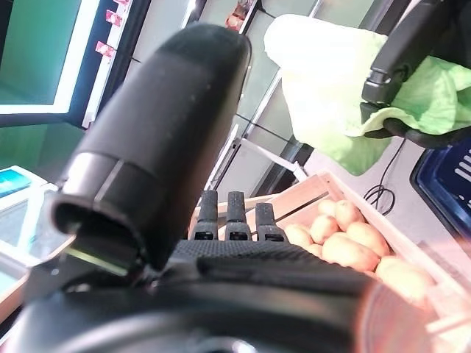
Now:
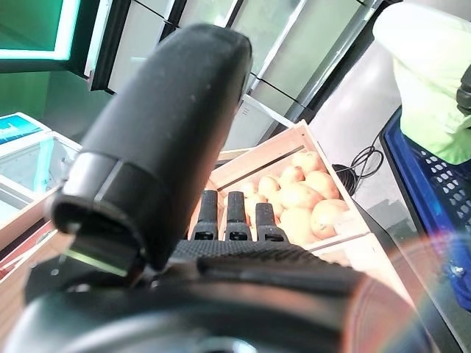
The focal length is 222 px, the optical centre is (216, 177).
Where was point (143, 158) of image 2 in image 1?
on the gripper
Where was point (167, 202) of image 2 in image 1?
on the gripper
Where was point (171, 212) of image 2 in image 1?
on the gripper
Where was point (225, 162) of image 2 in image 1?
hidden
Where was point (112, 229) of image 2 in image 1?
on the gripper
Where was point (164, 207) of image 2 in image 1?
on the gripper
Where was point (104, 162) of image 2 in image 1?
on the gripper
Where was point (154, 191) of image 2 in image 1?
on the gripper
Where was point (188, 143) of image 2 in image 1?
on the gripper
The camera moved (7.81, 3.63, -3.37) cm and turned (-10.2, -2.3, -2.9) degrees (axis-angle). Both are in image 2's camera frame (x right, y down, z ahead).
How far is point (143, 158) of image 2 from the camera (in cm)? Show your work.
Match in image 1: it moves with the camera, so can't triangulate
Estimated depth ≈ 5.3 cm
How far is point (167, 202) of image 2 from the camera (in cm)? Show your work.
Match in image 1: it moves with the camera, so can't triangulate
Estimated depth ≈ 5.5 cm
